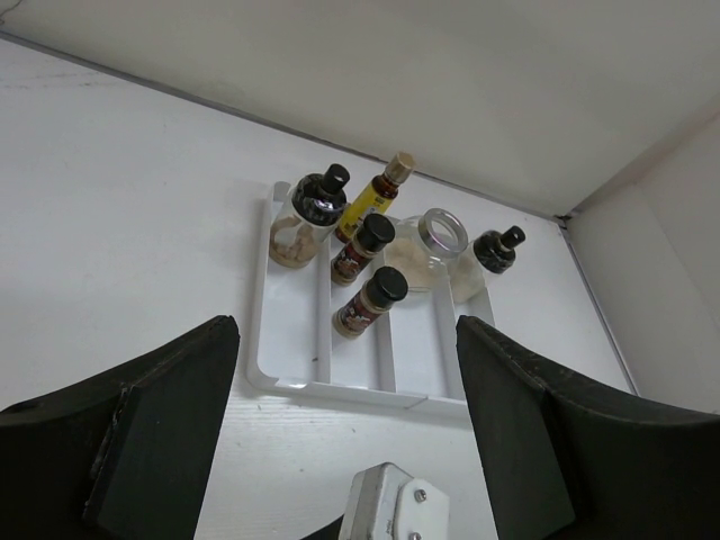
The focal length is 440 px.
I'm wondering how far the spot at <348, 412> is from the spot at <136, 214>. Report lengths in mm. about 315 mm
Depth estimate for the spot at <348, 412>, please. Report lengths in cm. about 47.9 cm
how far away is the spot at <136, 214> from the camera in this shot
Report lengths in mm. about 475 mm
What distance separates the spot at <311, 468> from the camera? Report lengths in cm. about 42.8 cm
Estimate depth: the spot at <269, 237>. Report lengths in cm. about 50.8 cm
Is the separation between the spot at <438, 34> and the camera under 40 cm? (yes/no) no
